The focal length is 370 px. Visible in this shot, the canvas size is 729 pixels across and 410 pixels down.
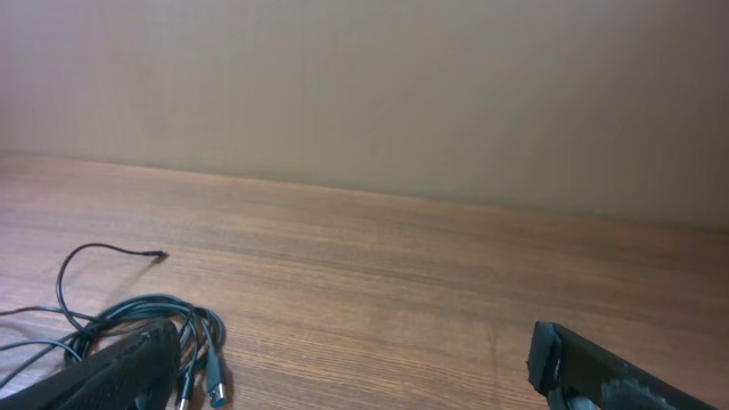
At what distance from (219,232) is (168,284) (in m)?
0.113

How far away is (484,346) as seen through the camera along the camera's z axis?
33.5cm

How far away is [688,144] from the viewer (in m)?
0.532

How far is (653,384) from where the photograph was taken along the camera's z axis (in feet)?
0.208

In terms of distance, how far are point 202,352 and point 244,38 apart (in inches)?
18.55

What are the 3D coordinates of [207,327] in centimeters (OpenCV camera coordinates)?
(-13.7, 11.0, 32.8)

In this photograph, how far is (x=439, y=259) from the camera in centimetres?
46.1

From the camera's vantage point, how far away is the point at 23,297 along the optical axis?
0.367 m

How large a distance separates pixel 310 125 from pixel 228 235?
0.235 metres

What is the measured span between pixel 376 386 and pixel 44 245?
44.2cm

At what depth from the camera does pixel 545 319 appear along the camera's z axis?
37.1 cm

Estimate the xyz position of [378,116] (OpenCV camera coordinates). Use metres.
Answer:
(0.029, -0.141, 0.595)

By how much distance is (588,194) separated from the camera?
588mm

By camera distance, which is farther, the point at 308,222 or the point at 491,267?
the point at 308,222

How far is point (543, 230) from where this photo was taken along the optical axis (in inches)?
21.15

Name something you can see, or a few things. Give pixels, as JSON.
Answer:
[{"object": "cables", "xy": [138, 313]}]

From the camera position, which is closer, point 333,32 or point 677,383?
point 677,383

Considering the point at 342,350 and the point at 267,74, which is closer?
the point at 342,350
